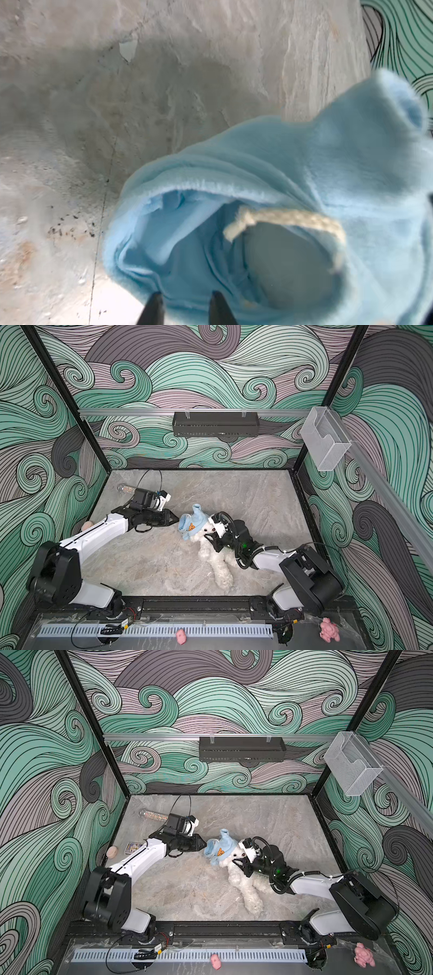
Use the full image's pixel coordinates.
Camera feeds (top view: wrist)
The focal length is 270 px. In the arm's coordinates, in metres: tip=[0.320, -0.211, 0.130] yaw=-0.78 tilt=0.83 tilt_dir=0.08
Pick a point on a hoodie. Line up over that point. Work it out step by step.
Hoodie: pixel (326, 161)
Going straight down, the gripper lands at: (83, 244)
Offset right in the image ≈ 0.045 m
Offset up in the image ≈ 0.047 m
Image right, in the arm's axes = (cos(yaw), sin(yaw)) = (cos(-0.78), sin(-0.78)) = (0.711, -0.703)
Image up, in the arm's axes = (-sin(yaw), cos(yaw)) = (0.703, 0.711)
Move = offset right × image right + offset up × image up = 0.045 × (0.711, -0.703) + 0.047 × (0.703, 0.711) = (0.065, 0.002) m
Goal = tip + move = (0.320, -0.211) + (0.065, 0.002) = (0.385, -0.209) m
Length of the move = √(0.065² + 0.002²) = 0.065 m
Lined up before the move (within 0.02 m)? 0.065 ≥ 0.02, so no
